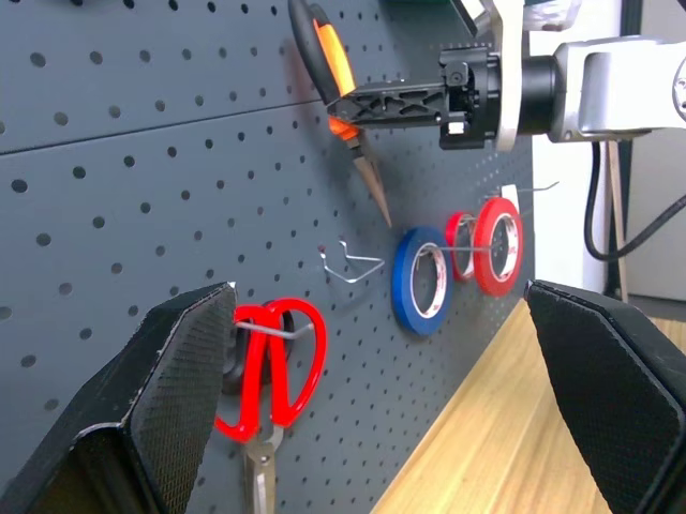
**At what distance from the camera does the point at <102, 178> appear in centimeters? A rough figure will do. Don't use digits.**
Twenty centimetres

**At what distance from the camera does the point at <227, 326> appear in centimeters? A rough figure will do. Don't use digits.**
Ten centimetres

**At what distance from the camera does the point at <219, 66> appear in centimeters? A rough figure will do. Don't use digits.**
Twenty-four centimetres

**At what distance from the camera does the point at <57, 53> appear in centimeters? A rough figure will do. Don't use digits.**
Eighteen centimetres

**At what distance from the camera does the point at <668, 111> appear in centimeters? A rough figure will do. Don't use digits.**
Twenty-three centimetres

**At what distance from the camera does the point at <620, 423> appear in centimeters? A rough figure will do. Don't use digits.**
Seven centimetres

**Estimate depth: the point at <557, 55>. [centimeters] A rough figure will do. Don't use digits.**
Twenty-five centimetres

